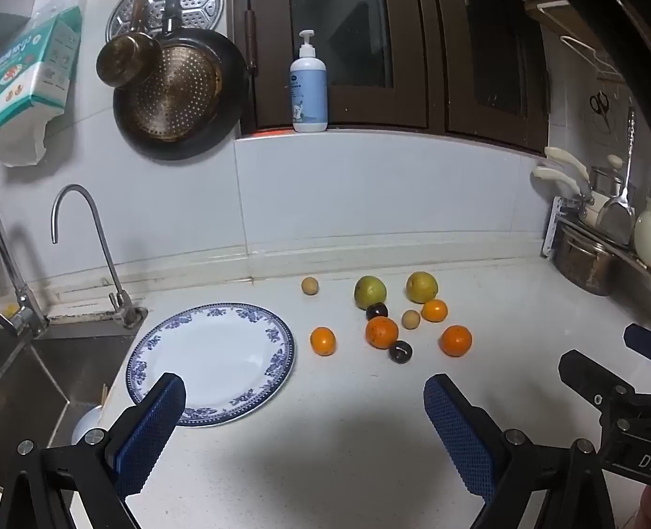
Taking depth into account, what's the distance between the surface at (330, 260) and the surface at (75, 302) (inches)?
approximately 21.7 in
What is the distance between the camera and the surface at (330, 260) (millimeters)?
approximately 522 mm
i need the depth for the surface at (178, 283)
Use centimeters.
approximately 48.5 cm
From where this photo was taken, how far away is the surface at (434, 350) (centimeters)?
approximately 34.0 cm
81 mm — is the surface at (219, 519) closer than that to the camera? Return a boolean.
false
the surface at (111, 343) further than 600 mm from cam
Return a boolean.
false
